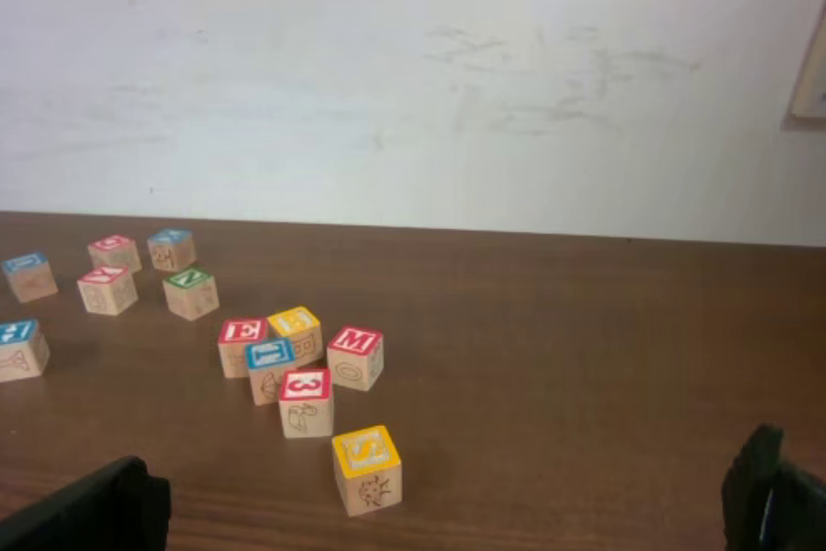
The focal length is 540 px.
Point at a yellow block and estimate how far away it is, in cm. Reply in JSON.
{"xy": [364, 449], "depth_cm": 28.9}
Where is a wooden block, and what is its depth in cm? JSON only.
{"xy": [357, 344], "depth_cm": 37.4}
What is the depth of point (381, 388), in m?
0.381
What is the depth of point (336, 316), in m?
0.463
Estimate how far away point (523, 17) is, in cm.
51.8
